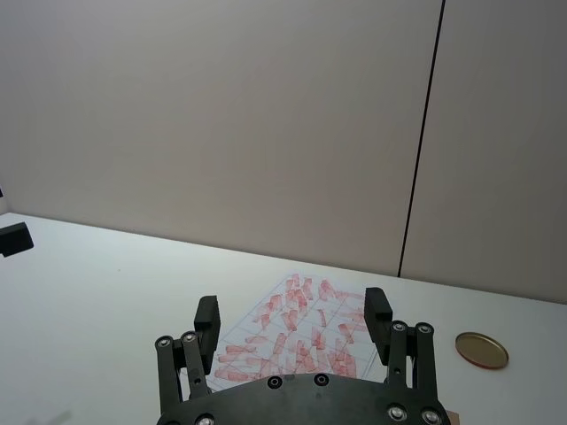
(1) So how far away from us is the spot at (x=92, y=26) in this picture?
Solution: Around 63.3 cm.
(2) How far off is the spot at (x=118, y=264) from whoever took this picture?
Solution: Around 65.9 cm.
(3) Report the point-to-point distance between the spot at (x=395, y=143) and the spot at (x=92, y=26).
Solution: Around 58.2 cm.
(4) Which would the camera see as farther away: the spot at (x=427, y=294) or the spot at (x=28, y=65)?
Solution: The spot at (x=28, y=65).
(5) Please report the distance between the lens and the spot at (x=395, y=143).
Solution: Around 55.9 cm.
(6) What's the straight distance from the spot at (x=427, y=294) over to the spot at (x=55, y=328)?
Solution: Around 58.1 cm.
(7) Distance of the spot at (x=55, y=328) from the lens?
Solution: Around 49.6 cm.
